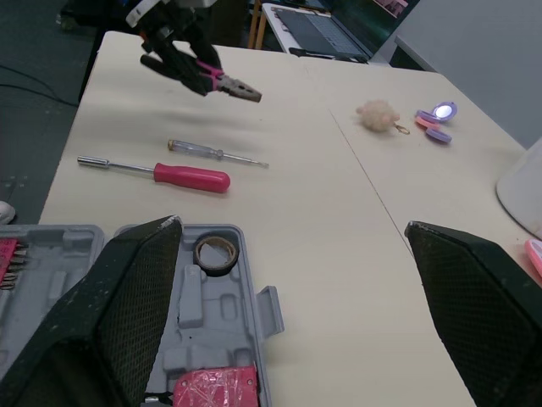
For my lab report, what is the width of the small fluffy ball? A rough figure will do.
roughly 2 in
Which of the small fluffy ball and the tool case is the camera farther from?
the small fluffy ball
